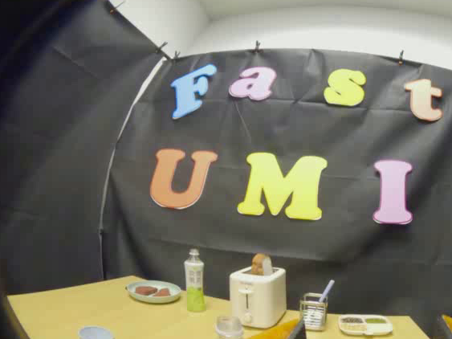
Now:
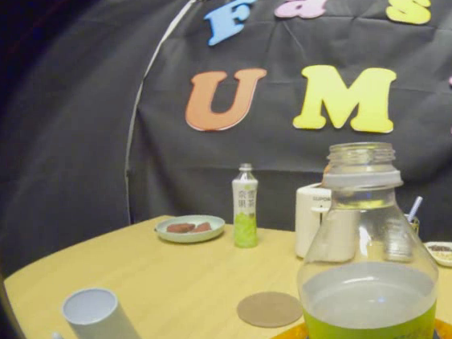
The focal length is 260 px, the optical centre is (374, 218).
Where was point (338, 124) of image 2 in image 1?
[274, 211]
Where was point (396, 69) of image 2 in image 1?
[327, 156]
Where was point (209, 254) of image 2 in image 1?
[169, 313]
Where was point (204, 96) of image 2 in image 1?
[165, 174]
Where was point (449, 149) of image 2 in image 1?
[370, 232]
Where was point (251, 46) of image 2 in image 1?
[207, 126]
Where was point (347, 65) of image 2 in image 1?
[285, 152]
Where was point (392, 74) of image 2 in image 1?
[324, 162]
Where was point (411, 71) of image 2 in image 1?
[341, 158]
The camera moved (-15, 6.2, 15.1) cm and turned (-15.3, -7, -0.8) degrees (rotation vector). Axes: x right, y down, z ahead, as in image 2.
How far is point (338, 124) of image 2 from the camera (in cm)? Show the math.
In image 1: (274, 211)
Lens distortion: too large to triangulate
Depth by eye ≈ 80.5 cm
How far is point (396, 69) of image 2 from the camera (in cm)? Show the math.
In image 1: (327, 156)
Lens distortion: too large to triangulate
Depth by eye ≈ 78.7 cm
